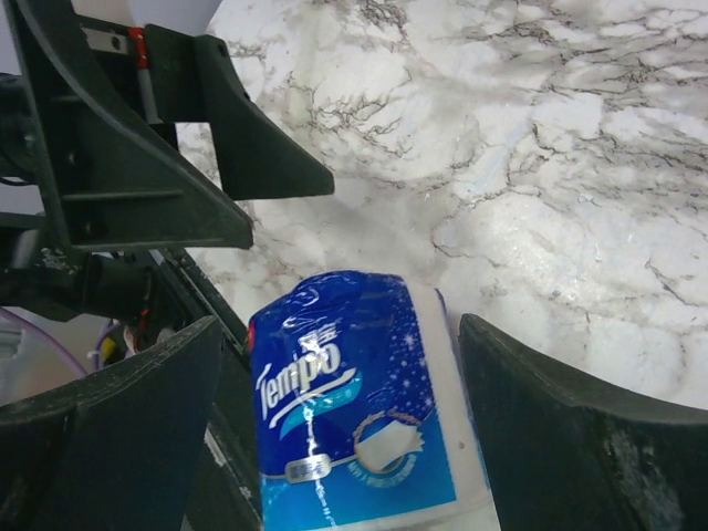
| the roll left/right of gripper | right |
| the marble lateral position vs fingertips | 4.3 in right |
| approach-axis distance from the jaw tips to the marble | 6.3 in |
